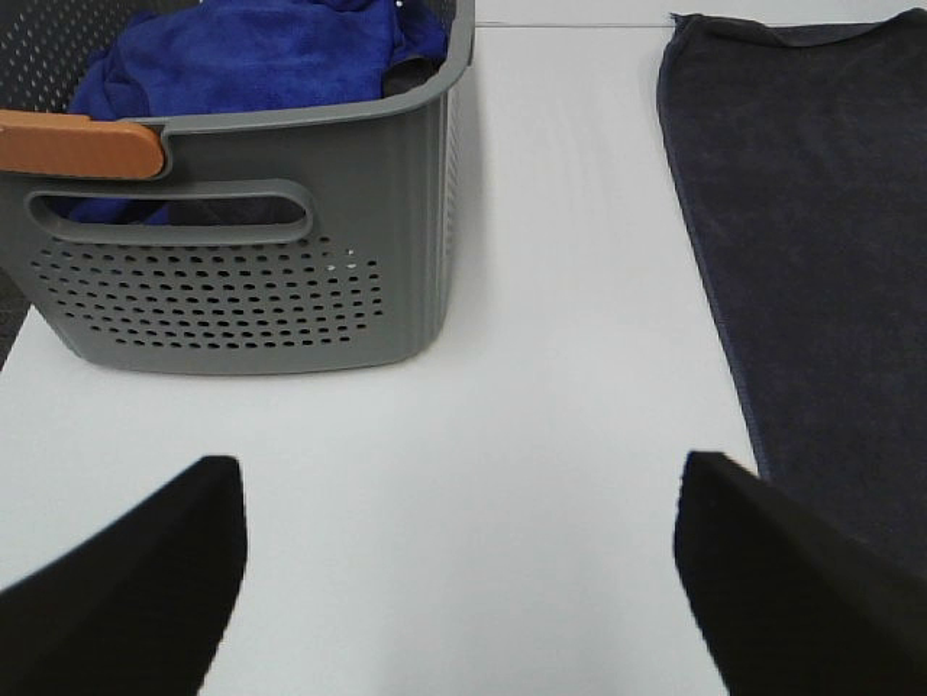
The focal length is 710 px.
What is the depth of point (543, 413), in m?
0.419
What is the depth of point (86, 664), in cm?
7.1
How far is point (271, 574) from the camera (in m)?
0.360
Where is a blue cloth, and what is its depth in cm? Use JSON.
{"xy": [248, 60], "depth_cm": 45.9}
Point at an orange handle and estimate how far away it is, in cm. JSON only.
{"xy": [80, 145], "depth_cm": 27.8}
